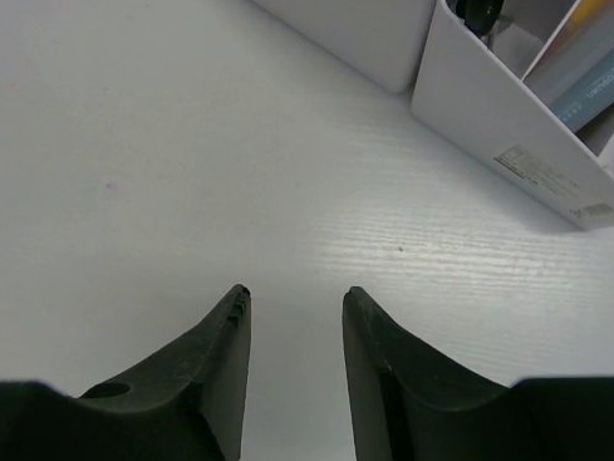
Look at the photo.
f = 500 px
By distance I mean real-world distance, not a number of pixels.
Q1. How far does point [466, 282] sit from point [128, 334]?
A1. It's about 22.1 cm.

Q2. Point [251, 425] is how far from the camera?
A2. Approximately 31.2 cm.

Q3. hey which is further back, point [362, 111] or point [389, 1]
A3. Point [362, 111], it's more distant.

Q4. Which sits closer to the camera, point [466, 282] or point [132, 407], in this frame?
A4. That's point [132, 407].

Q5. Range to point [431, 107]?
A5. It's 29.1 cm away.

